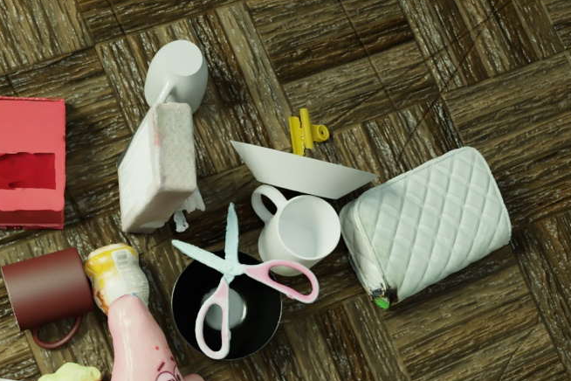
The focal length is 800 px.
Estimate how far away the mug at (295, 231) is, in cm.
92.6
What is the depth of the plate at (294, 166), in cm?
90.8
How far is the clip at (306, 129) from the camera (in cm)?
98.7
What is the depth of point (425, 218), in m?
0.93
